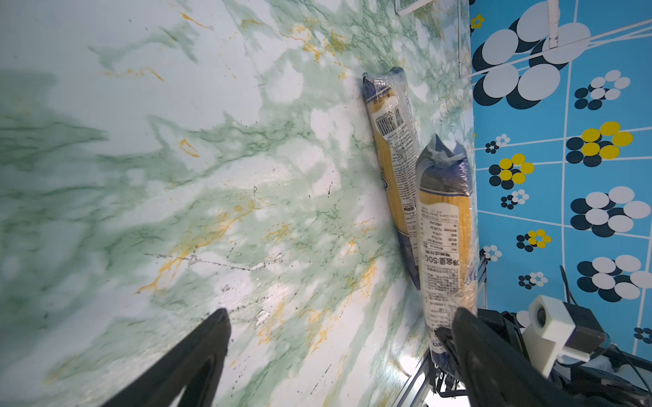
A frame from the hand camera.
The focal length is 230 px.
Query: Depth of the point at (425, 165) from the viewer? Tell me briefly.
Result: Measured from the camera, the point at (425, 165) is 0.202 meters away.
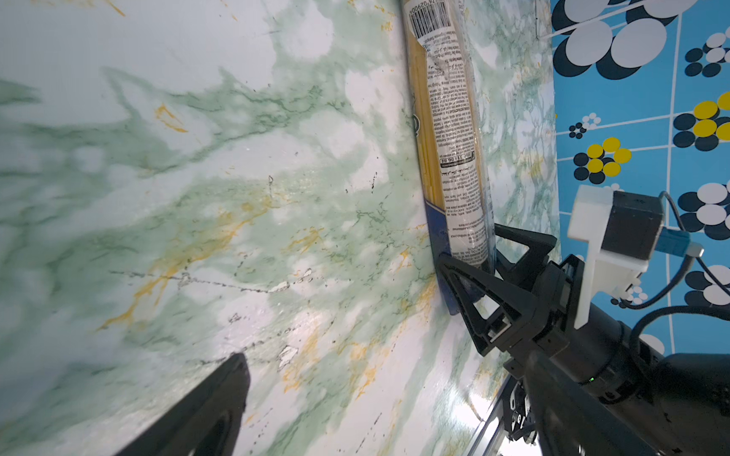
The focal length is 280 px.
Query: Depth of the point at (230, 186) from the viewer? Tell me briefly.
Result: Measured from the camera, the point at (230, 186) is 0.136 meters away.
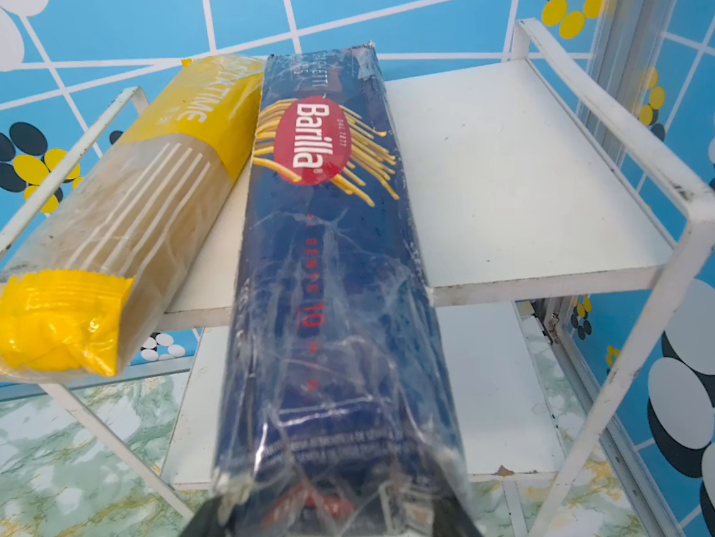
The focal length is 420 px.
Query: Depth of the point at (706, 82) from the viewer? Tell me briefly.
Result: Measured from the camera, the point at (706, 82) is 0.339 meters away.
